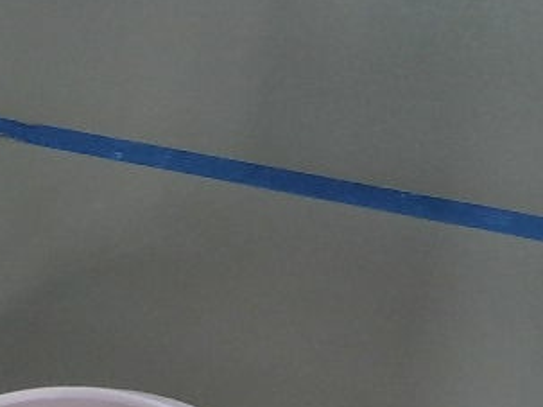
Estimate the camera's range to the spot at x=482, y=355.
34.2cm
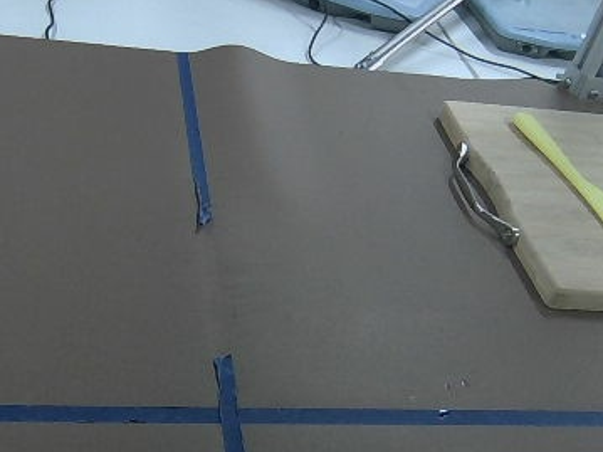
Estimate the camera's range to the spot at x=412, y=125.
66.7cm
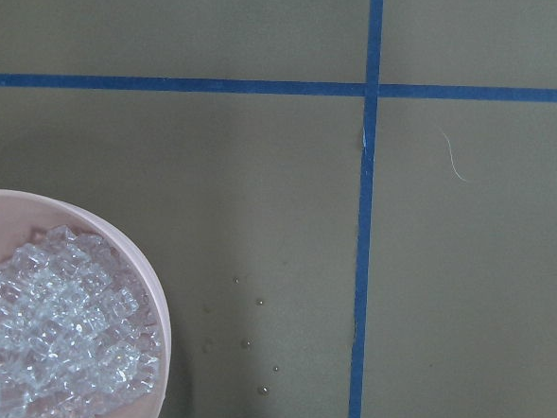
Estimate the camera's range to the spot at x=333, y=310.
35.6cm
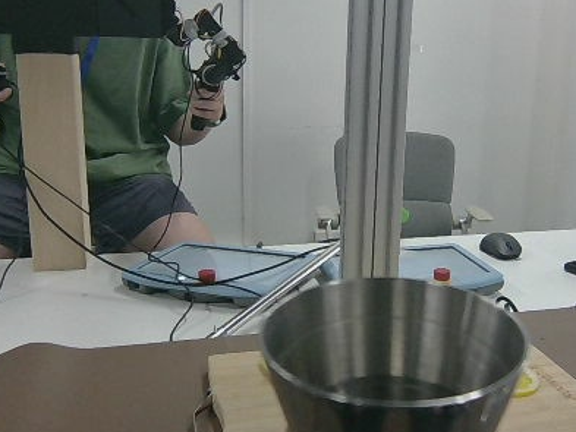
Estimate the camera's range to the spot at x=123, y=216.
155.7cm
